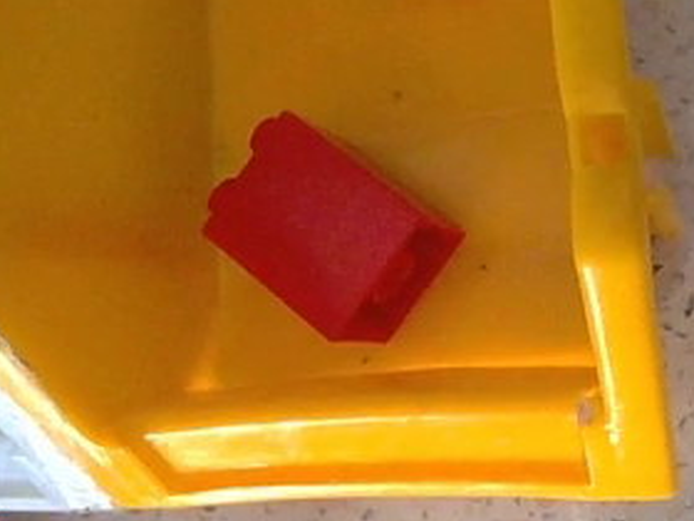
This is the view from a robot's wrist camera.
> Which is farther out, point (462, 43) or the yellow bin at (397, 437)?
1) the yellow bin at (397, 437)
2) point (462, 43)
2
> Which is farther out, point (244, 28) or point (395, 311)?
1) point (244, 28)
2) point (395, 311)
1
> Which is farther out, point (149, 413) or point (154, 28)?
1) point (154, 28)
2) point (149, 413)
1
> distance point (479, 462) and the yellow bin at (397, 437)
0.016 meters
